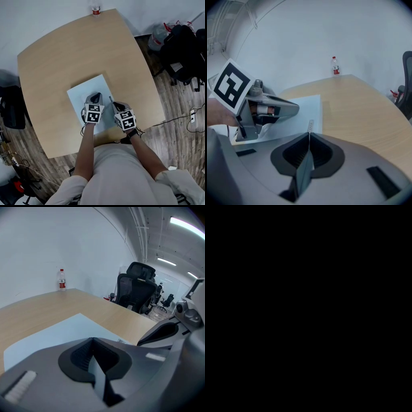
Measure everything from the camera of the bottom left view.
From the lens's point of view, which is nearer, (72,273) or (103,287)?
(72,273)

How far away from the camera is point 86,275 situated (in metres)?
0.779

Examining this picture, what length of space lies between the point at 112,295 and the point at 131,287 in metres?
0.509

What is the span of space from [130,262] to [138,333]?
3.170 m

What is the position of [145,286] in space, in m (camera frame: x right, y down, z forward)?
(0.516, -0.269, 0.636)

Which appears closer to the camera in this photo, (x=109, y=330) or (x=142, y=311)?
(x=109, y=330)

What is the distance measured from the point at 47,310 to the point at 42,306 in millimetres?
70

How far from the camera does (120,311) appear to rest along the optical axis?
37.2 centimetres

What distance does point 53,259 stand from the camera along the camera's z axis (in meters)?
0.357

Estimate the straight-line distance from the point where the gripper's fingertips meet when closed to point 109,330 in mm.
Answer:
124

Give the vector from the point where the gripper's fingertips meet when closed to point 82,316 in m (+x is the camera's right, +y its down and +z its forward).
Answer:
(-0.085, -0.019, 0.154)

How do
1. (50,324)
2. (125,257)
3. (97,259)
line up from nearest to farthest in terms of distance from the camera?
1. (50,324)
2. (97,259)
3. (125,257)

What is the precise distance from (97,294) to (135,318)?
3.188 feet

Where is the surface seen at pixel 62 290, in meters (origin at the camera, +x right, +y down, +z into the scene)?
(-0.425, -0.208, 0.549)

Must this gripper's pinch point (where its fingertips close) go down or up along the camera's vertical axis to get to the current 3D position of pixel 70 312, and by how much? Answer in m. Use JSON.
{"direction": "up", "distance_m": 0.037}

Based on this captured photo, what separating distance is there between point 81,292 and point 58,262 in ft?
1.324

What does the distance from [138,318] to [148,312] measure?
132.4cm

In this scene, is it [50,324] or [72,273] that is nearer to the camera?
[50,324]

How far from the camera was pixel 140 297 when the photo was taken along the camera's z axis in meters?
0.757

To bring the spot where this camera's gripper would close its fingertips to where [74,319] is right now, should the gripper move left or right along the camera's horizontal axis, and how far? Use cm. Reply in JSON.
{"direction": "left", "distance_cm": 11.2}

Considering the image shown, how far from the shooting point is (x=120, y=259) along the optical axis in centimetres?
138.8

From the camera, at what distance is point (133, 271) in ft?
1.987

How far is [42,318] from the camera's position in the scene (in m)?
0.190

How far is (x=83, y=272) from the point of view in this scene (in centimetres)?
72.0

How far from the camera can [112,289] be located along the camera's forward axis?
170.3cm

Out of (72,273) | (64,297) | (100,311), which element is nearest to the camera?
(100,311)

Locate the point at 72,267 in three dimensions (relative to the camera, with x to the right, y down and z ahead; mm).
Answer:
(-338, -493, 562)
